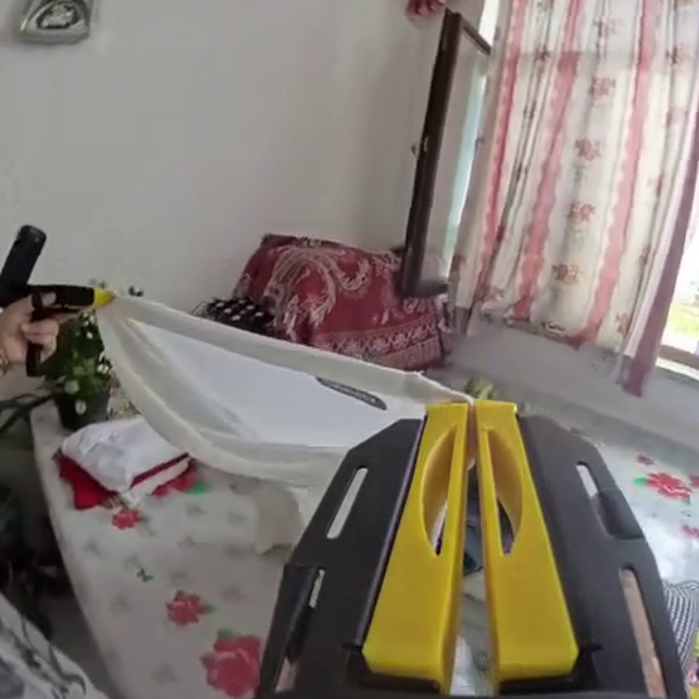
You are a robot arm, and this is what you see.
quick check: the spot at (126, 175) or the spot at (277, 126) closer to cam?
=> spot at (126, 175)
Give the 3D distance separating the spot at (181, 236) and the spot at (126, 175). [m] Leave out the unit.
=> 0.37
Measure the straight-line distance from the spot at (408, 271) to the spot at (105, 203). [m] Leave out the unit.
=> 1.43
closer one? the spot at (620, 194) / the spot at (408, 271)
=> spot at (620, 194)
What's farther from the viewpoint: the spot at (181, 236) or the spot at (105, 203)?
=> spot at (181, 236)
